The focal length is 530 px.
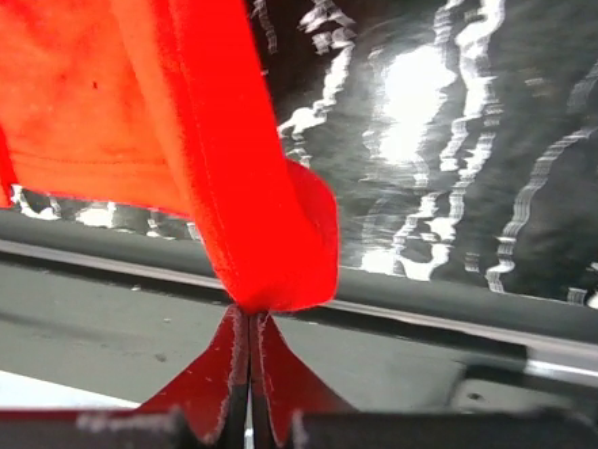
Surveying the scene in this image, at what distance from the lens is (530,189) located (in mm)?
233

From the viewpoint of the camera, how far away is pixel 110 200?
27.2 centimetres

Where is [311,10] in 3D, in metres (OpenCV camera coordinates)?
(0.004, -0.081, 0.207)

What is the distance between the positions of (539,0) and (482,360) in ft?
0.608

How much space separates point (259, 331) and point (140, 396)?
29.7 cm

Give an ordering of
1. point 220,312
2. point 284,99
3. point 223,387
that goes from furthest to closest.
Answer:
1. point 220,312
2. point 284,99
3. point 223,387

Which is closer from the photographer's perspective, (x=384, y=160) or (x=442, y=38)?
(x=442, y=38)

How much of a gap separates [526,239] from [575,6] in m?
0.099

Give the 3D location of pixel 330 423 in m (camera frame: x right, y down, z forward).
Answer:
(0.002, 0.013, 0.033)

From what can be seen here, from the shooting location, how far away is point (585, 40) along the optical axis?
197mm

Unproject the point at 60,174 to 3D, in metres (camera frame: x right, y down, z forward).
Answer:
(-0.123, -0.026, 0.264)

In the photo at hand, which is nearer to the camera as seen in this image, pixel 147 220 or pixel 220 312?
pixel 147 220

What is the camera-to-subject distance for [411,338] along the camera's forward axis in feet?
0.977

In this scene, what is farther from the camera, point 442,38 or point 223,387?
point 442,38

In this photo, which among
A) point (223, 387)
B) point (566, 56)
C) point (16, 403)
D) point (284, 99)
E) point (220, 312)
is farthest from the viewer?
point (16, 403)

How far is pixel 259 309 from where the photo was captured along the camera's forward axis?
0.141 metres

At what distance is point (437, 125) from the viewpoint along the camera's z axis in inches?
8.84

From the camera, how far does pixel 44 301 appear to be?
1.109 ft

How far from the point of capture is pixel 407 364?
309 mm

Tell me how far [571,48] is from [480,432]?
0.660 feet

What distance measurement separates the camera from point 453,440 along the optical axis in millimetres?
33

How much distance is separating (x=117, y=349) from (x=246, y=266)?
0.250m

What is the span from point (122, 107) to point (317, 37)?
9.2cm
